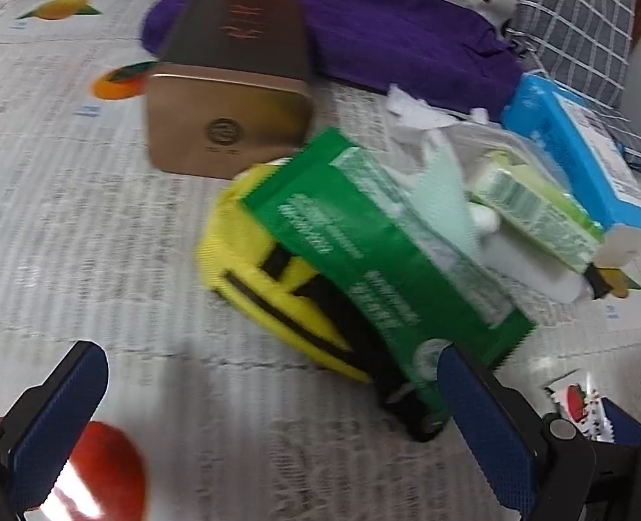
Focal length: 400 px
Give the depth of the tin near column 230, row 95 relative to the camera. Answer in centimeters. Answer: 16.1cm
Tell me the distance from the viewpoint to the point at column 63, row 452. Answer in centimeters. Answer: 7.2cm
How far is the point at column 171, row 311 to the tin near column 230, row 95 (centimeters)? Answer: 9.9cm
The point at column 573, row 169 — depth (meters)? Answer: 0.241m
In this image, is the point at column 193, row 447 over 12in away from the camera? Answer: no
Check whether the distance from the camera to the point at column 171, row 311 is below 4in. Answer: no
